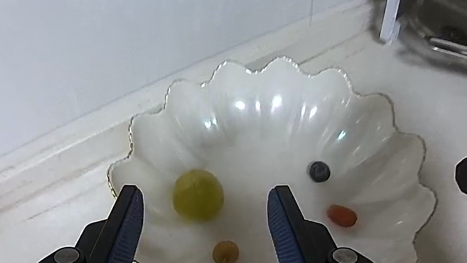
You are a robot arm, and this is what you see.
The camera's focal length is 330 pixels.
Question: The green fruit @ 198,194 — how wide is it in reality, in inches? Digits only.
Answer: 2

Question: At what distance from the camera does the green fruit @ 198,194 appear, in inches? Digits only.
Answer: 11

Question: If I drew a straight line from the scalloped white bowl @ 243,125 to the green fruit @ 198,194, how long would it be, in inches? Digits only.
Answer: 4

